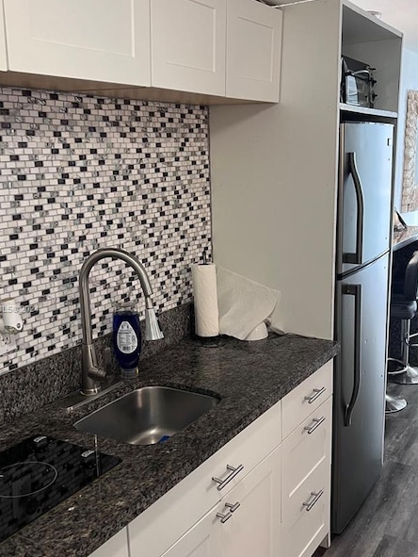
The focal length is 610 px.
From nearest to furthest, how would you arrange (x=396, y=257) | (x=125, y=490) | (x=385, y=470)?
(x=125, y=490) < (x=385, y=470) < (x=396, y=257)

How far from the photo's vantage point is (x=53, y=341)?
1899 millimetres

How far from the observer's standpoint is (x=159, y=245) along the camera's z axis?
2.35 metres

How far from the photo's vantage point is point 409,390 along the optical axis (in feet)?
13.6

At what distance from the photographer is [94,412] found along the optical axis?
1.82 m

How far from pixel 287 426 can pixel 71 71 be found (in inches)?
50.9

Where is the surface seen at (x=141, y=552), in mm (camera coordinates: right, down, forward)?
(-155, 631, 1385)

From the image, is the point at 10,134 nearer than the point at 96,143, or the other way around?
the point at 10,134

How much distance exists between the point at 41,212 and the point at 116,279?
42 centimetres

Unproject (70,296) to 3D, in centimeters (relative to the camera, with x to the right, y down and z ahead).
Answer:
(-44, 6, 195)

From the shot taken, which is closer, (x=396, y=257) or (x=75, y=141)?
(x=75, y=141)

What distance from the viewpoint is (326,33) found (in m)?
2.22

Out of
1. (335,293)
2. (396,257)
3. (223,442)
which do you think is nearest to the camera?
(223,442)

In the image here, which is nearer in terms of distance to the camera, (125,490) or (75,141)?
(125,490)

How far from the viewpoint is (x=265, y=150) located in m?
2.41

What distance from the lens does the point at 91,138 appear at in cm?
198

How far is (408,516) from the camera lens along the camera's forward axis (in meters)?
2.73

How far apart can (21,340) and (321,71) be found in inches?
55.4

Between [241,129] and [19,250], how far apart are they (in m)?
1.10

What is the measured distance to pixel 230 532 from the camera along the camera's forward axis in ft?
5.77

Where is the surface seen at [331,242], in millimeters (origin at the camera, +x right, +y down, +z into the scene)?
(463, -134, 2314)

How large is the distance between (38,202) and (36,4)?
590 millimetres

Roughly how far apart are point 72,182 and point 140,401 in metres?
0.73
